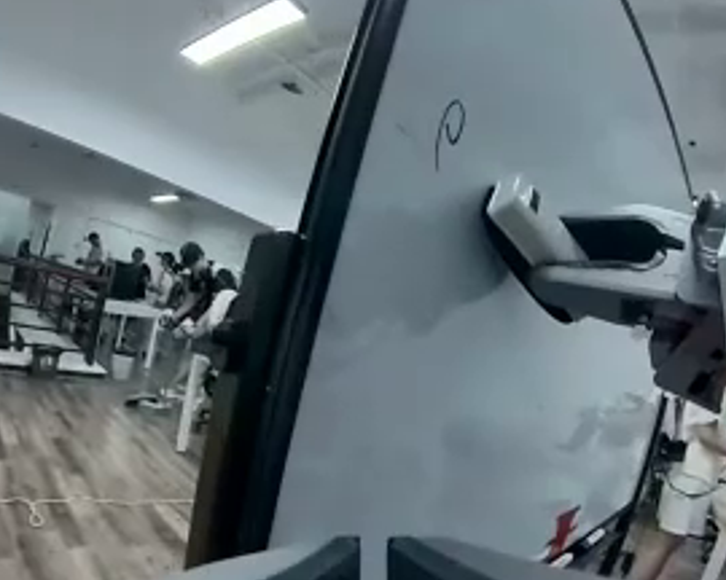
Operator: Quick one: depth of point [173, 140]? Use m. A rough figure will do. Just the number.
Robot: 4.05
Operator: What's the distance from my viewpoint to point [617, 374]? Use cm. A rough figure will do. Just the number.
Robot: 64
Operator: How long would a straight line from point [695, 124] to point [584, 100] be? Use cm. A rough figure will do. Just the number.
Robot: 388
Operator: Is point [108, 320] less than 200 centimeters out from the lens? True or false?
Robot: False.
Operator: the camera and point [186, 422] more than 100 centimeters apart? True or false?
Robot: True.
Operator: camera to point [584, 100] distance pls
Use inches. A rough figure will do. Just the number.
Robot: 18
